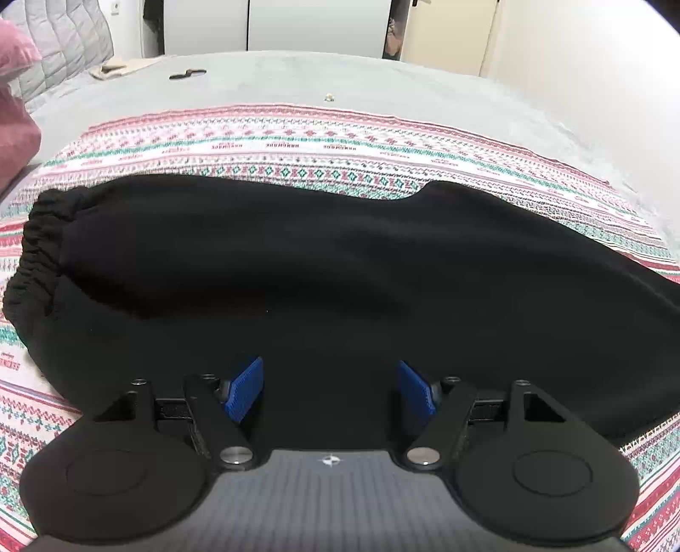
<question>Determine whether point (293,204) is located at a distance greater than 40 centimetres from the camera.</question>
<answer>No.</answer>
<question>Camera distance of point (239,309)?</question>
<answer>17.6 centimetres.</answer>
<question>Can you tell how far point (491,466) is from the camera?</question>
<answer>5.2 centimetres.</answer>
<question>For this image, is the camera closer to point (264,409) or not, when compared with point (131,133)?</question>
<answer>Yes.</answer>
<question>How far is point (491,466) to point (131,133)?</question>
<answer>58.0 centimetres.</answer>
